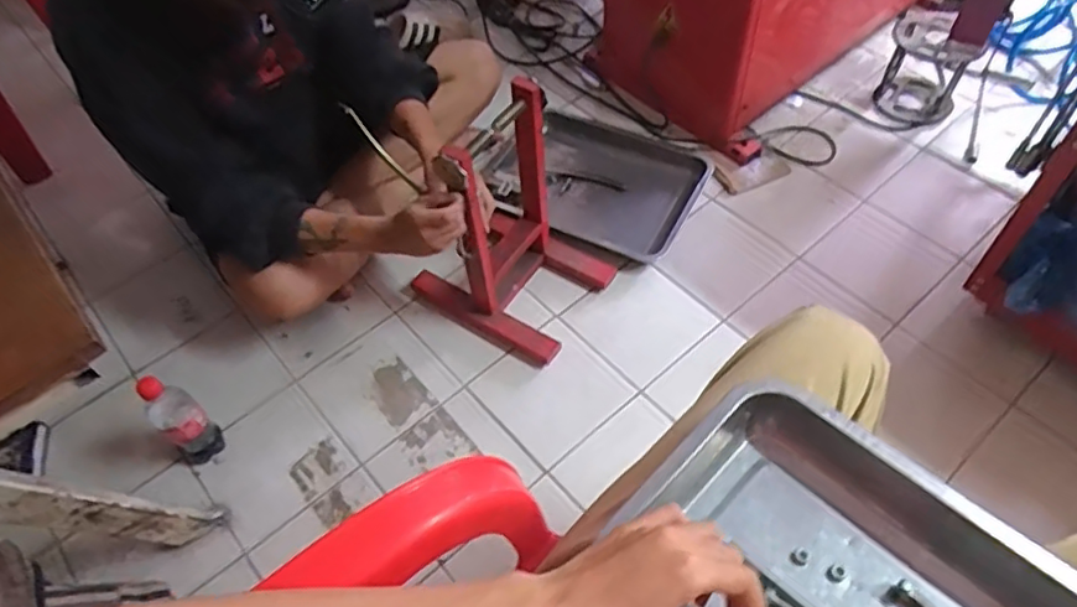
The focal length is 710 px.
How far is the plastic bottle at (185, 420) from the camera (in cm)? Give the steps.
Edge pixels: (141, 377), (213, 456)
Actual size ≈ 15.8 cm
Size in the image = √((213 - 141)² + (456 - 377)²) = 107 px
Depth = focal length · actual size / size in the image = 710 · 15.8 / 107 = 104.8 cm
